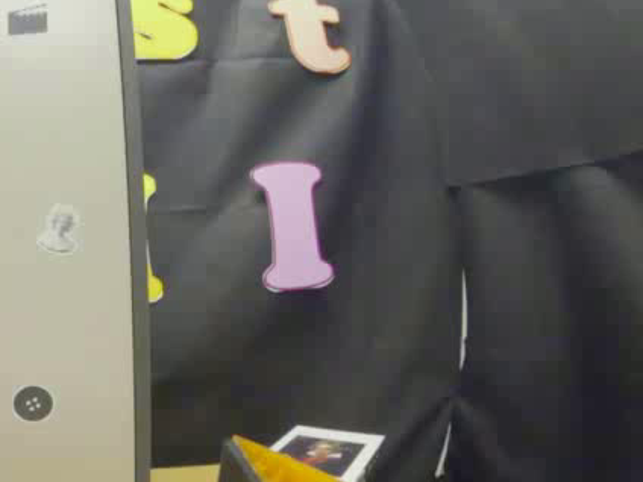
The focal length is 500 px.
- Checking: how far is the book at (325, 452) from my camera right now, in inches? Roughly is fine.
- 30 in.
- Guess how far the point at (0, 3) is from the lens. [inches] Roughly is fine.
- 15 in.
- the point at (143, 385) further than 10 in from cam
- Yes.
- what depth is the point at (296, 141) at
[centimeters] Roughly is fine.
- 102 cm.
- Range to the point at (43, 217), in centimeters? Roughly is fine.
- 40 cm.
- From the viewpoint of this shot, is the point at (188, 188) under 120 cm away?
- Yes.
